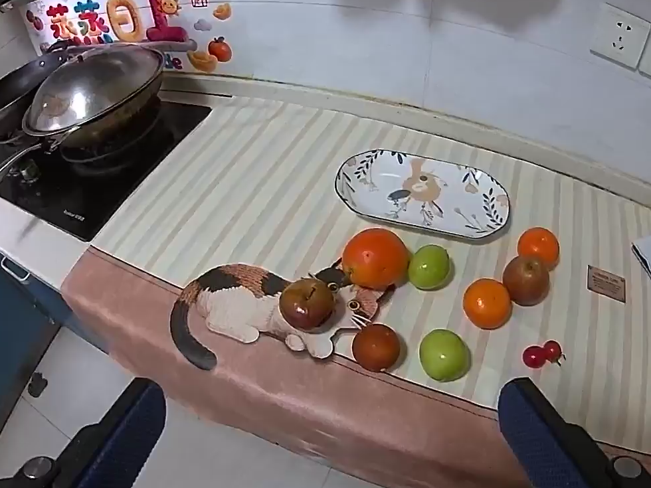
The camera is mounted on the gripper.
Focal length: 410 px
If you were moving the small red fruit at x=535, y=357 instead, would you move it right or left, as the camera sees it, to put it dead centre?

Left

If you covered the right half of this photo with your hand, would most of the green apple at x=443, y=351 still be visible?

No

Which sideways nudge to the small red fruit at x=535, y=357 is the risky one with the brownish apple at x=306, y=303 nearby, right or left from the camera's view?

Left

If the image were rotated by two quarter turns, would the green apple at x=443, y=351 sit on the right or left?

Left

